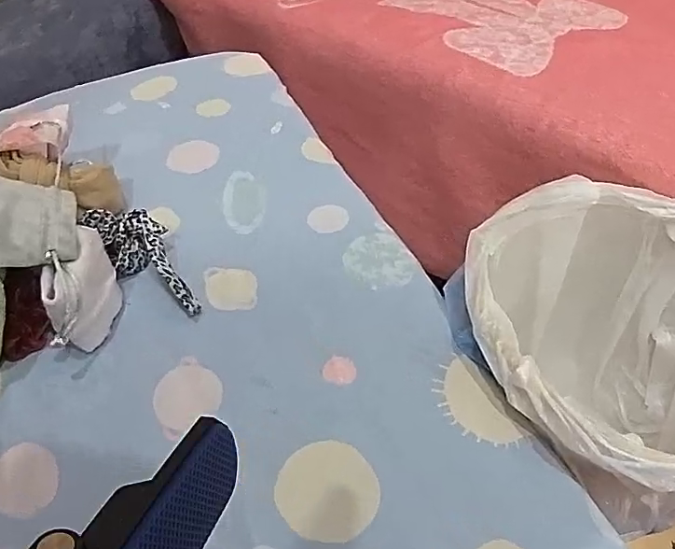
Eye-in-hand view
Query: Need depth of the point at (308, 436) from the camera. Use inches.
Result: 11.5 in
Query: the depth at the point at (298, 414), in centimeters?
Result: 30.2 cm
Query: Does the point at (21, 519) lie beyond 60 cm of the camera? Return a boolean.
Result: False
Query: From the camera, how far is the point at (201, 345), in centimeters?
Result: 33.5 cm
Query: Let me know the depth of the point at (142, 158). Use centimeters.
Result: 46.9 cm
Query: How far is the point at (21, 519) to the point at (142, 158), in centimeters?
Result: 30.7 cm
